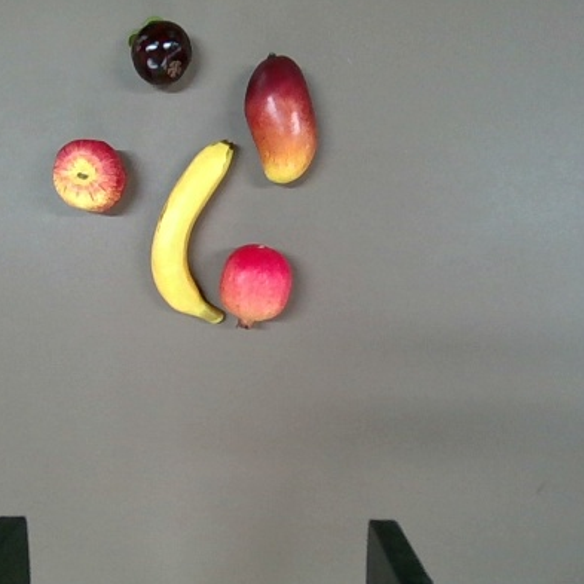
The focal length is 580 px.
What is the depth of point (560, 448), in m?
0.65
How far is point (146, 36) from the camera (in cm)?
56.1
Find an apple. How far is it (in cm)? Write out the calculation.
Location: (88, 165)
Opposite edges: (54, 175), (125, 175)
Apparent size = 125 - 54 = 71 px
Physical size ~ 7.0 cm
Depth = focal length * physical size / apparent size = 580 * 7.0 / 71 = 57.2 cm
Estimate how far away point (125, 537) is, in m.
0.70
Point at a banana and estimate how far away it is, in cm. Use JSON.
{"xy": [196, 185], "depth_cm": 58.8}
